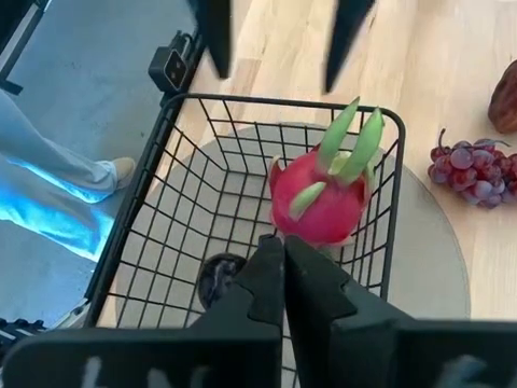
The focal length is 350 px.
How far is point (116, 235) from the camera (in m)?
0.427
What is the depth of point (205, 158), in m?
0.454
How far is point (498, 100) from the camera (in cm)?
35.0
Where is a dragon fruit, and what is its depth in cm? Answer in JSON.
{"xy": [321, 189], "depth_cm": 29.0}
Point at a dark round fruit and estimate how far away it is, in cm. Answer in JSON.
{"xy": [225, 264], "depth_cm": 33.7}
